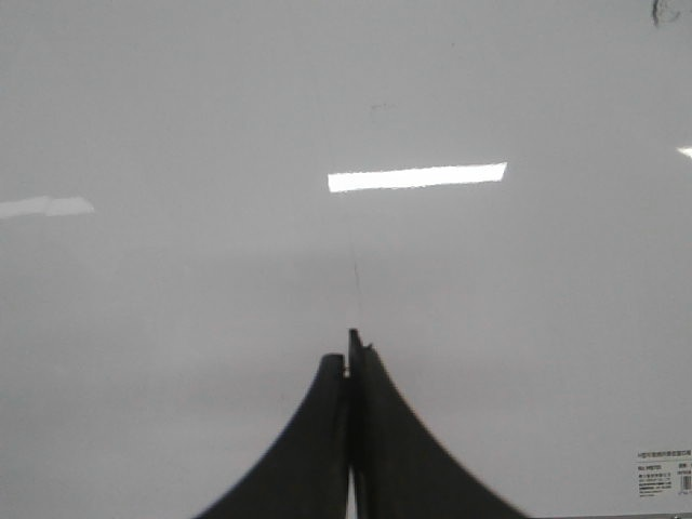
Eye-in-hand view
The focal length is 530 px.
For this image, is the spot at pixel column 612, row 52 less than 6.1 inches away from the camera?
nope

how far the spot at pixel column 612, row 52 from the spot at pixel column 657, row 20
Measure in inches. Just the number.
1.2

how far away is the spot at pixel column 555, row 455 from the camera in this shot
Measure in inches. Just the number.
11.7

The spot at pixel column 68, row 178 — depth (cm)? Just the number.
32.6

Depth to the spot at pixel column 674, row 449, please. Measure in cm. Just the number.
29.6

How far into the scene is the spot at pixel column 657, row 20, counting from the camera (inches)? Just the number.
11.6

